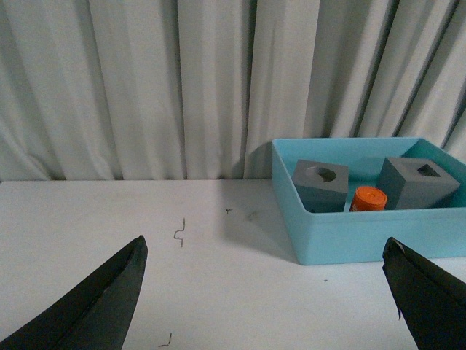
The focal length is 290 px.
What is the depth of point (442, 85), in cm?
52.6
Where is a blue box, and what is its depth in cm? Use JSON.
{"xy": [324, 237], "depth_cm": 39.1}
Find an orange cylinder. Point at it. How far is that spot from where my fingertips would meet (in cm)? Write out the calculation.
Where the fingertips would meet: at (258, 240), depth ≈ 10.2 cm
Orange cylinder: at (369, 198), depth ≈ 43.4 cm
Ahead = object depth - fingertip depth = 43.4 - 10.2 = 33.2 cm
Right of the fingertips ≈ 19.6 cm
Down from the fingertips ≈ 0.8 cm
Distance = sqrt(ahead^2 + right^2 + down^2) = sqrt(33.2^2 + 19.6^2 + 0.8^2) = 38.6 cm
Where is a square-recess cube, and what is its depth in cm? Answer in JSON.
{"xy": [413, 182], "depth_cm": 48.1}
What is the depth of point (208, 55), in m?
0.478
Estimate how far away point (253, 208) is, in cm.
54.6
